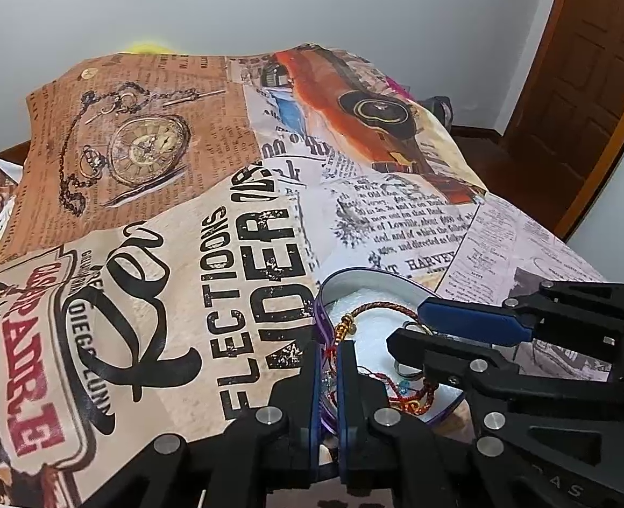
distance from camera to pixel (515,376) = 9.4 centimeters.
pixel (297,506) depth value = 11.4 centimeters.
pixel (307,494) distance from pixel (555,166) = 203.3 centimeters.
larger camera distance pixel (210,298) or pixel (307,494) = Pixel (210,298).
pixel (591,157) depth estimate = 122.0 centimeters.
